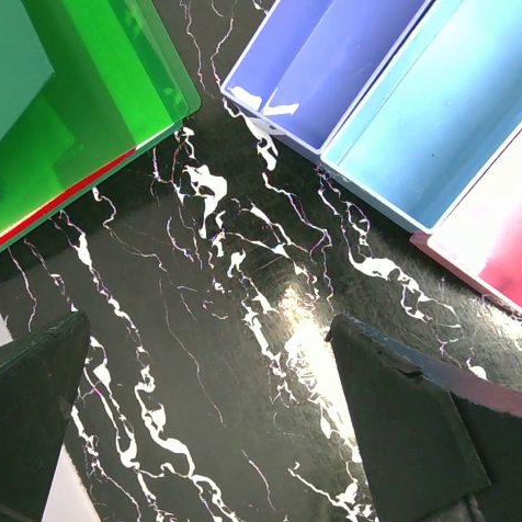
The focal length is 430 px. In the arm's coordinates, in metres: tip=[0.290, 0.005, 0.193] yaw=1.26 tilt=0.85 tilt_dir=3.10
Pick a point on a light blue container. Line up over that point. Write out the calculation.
Light blue container: pixel (478, 63)
Where the gripper would land: (283, 280)
Gap right in the image ≈ 0.125 m
Gap up in the image ≈ 0.146 m
Image right, in the arm's axes = (cos(yaw), sin(yaw)) = (cos(1.26), sin(1.26)) = (0.306, 0.952)
Image up, in the arm's axes = (-sin(yaw), cos(yaw)) = (-0.952, 0.306)
Move = gap right × image right + gap up × image up = 0.125 × (0.306, 0.952) + 0.146 × (-0.952, 0.306) = (-0.101, 0.164) m
Goal = tip + move = (0.290, 0.005) + (-0.101, 0.164) = (0.189, 0.169) m
Distance to move = √((-0.101)² + 0.164²) = 0.193 m
Lined up already (within 0.02 m)? 0.193 ≥ 0.02, so no
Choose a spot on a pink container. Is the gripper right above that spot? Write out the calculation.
Pink container: pixel (500, 240)
Where the gripper would land: (283, 280)
Gap right in the image ≈ 0.142 m
Gap up in the image ≈ 0.031 m
Image right, in the arm's axes = (cos(yaw), sin(yaw)) = (cos(1.26), sin(1.26)) = (0.306, 0.952)
Image up, in the arm's axes = (-sin(yaw), cos(yaw)) = (-0.952, 0.306)
Move = gap right × image right + gap up × image up = 0.142 × (0.306, 0.952) + 0.031 × (-0.952, 0.306) = (0.014, 0.145) m
Goal = tip + move = (0.290, 0.005) + (0.014, 0.145) = (0.304, 0.150) m
Distance to move = √(0.014² + 0.145²) = 0.146 m
Lined up (within 0.02 m)? 0.146 ≥ 0.02, so no
